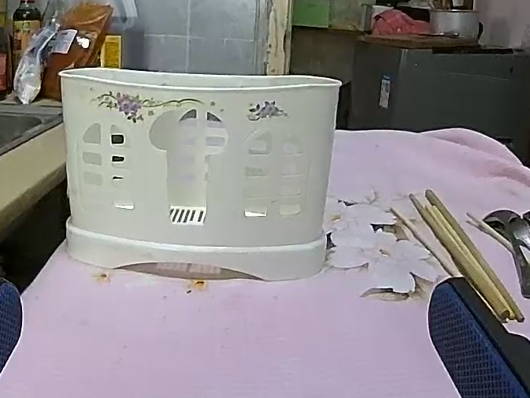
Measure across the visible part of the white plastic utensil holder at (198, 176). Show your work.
Physical size ≈ 17.4 cm
Opposite edges: (67, 169), (327, 179)
Size in pixels = √((327 − 67)² + (179 − 169)²) = 260 px
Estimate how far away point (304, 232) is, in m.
0.315
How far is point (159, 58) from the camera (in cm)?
99.4
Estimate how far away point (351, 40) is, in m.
2.181
